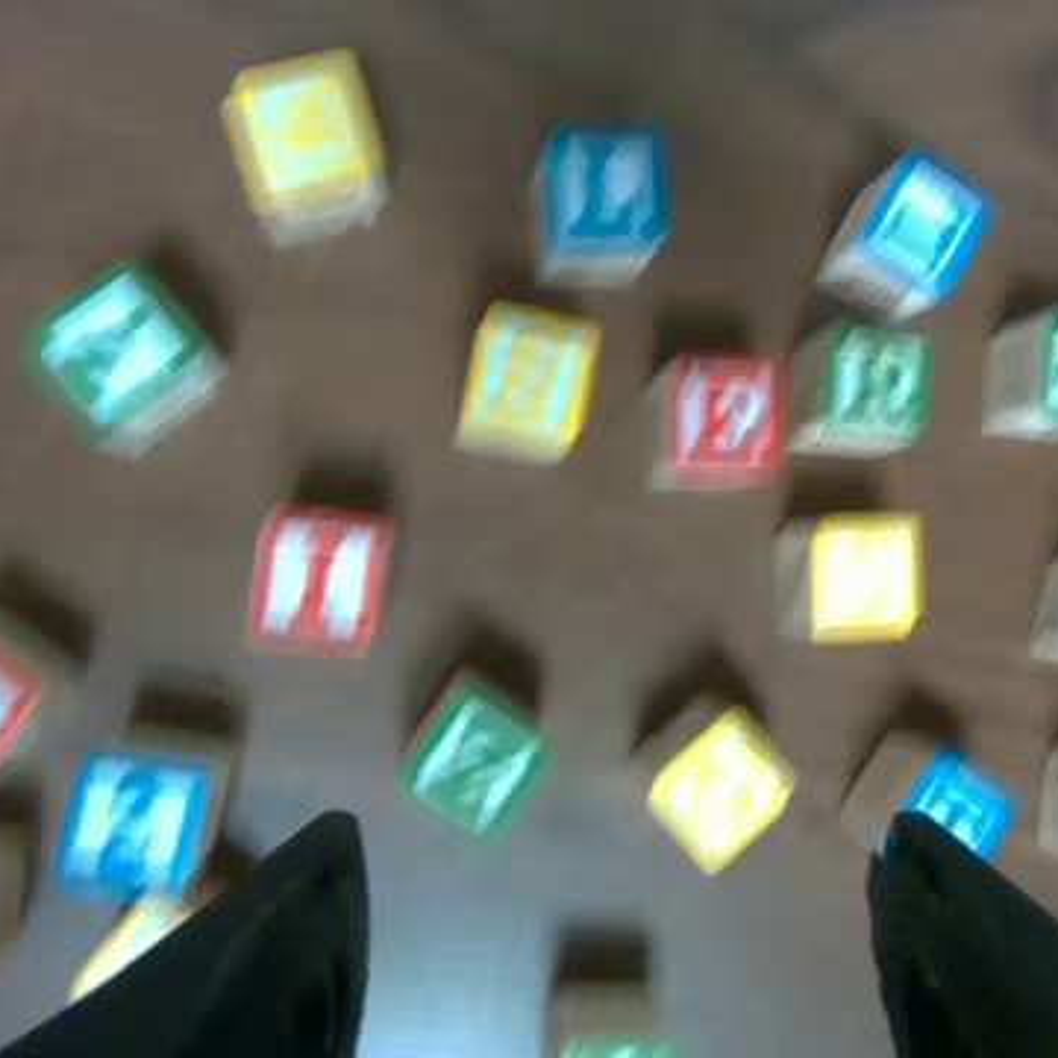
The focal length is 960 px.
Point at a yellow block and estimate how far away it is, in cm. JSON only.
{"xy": [727, 780], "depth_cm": 25.7}
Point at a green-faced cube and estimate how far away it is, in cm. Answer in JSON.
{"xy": [124, 357], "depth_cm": 22.9}
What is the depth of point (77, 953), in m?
0.254
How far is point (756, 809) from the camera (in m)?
0.258
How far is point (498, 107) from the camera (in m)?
0.278
